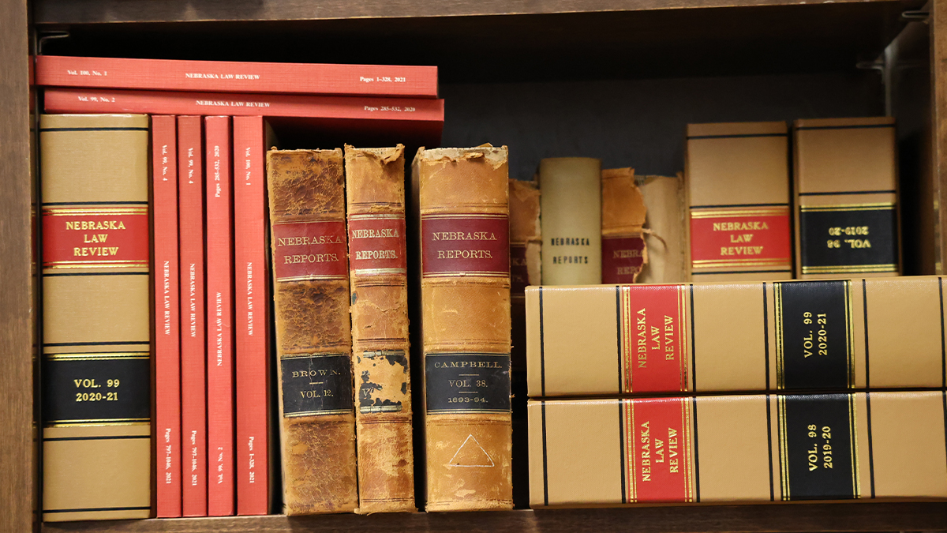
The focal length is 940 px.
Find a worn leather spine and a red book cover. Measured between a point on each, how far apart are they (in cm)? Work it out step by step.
Worn leather spine: pixel (379, 329), depth ≈ 59.6 cm
Red book cover: pixel (237, 76), depth ≈ 61.9 cm
Difference across the image ≈ 19.1 cm
Depth difference = 61.9 - 59.6 = 2.3 cm
Distance = sqrt(difference across the image^2 + depth difference^2) = sqrt(19.1^2 + 2.3^2) = 19.2 cm
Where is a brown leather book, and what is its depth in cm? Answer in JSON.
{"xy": [95, 317], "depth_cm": 59.8}
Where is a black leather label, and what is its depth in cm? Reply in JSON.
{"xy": [96, 388], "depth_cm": 59.7}
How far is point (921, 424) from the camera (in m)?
0.585
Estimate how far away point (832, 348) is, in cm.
58.9
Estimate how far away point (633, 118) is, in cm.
79.4
